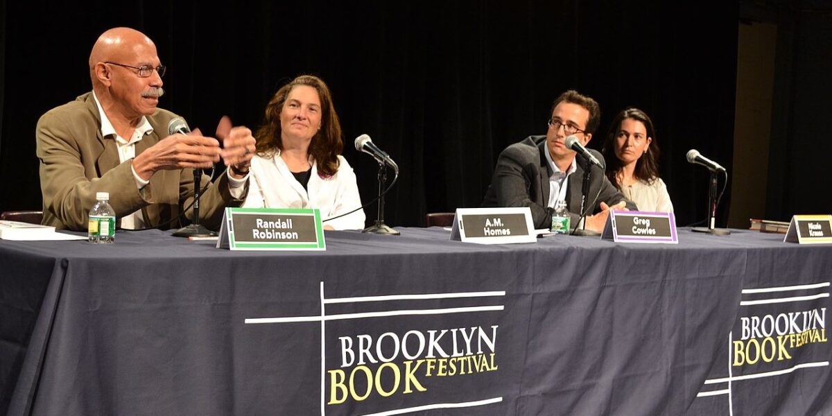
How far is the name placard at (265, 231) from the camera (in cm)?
170.1
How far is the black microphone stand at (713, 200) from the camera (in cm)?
298.6
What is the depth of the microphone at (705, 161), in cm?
303.7
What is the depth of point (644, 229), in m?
2.314
